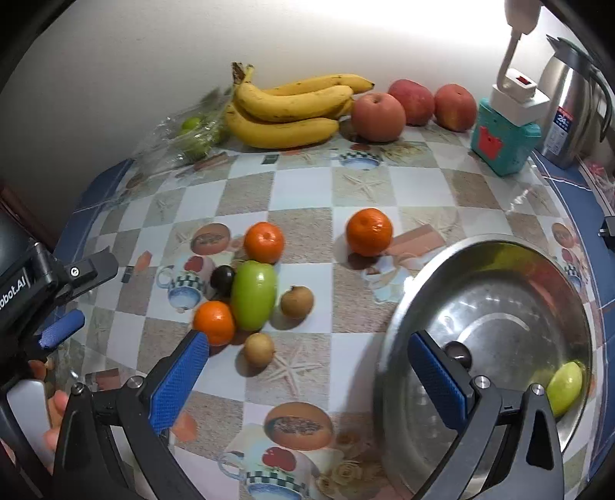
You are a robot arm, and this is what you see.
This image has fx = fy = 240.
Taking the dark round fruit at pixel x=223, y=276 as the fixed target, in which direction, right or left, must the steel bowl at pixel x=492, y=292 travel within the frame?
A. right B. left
B.

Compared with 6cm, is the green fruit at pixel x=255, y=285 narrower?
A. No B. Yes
B.

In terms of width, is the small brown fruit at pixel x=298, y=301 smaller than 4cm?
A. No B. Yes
B.

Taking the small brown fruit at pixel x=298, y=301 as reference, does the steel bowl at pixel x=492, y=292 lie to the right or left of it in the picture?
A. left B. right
B.

